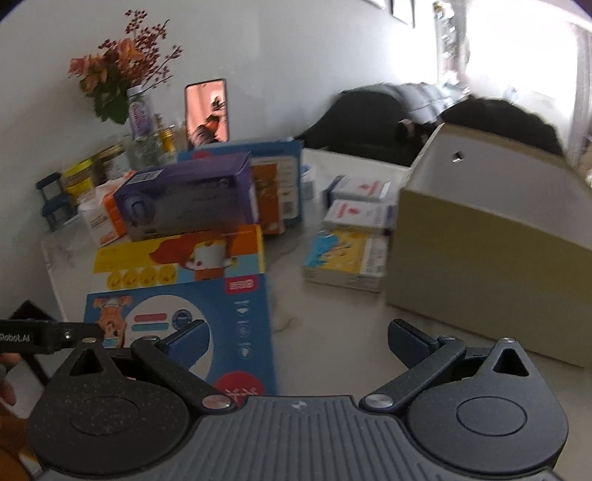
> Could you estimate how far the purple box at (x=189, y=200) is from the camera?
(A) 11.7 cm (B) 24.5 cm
B
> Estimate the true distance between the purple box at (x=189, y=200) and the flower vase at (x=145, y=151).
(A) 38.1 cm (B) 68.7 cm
A
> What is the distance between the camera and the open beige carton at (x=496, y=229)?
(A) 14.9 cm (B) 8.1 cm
A
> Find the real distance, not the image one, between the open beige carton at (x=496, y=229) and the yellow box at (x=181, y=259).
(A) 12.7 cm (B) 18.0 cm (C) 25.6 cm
C
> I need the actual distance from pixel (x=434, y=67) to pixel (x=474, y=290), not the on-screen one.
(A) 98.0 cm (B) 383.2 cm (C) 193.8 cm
B
